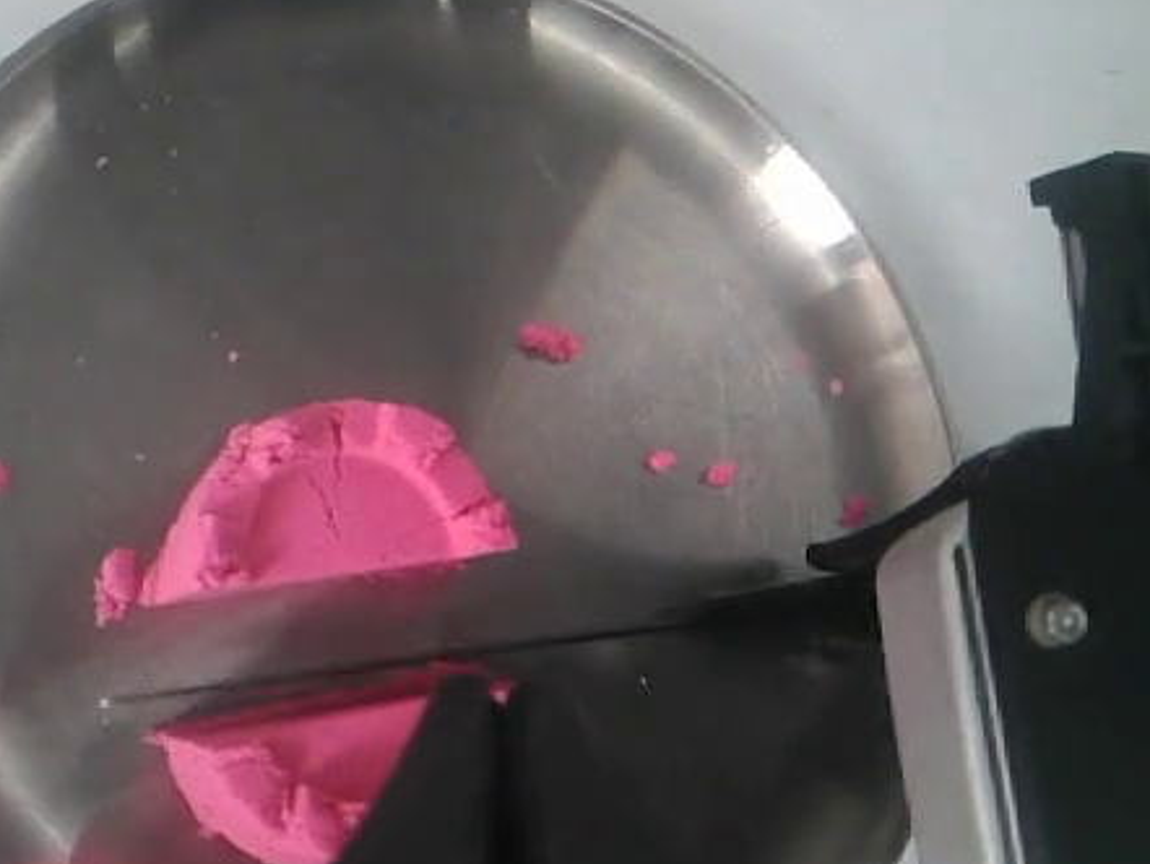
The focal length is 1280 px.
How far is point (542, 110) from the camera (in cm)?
33.1
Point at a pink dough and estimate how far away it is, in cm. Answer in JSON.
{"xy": [336, 487], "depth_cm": 25.4}
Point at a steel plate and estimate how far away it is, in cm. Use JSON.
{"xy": [329, 162], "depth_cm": 30.7}
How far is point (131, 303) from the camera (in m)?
0.279
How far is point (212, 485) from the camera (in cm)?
24.2
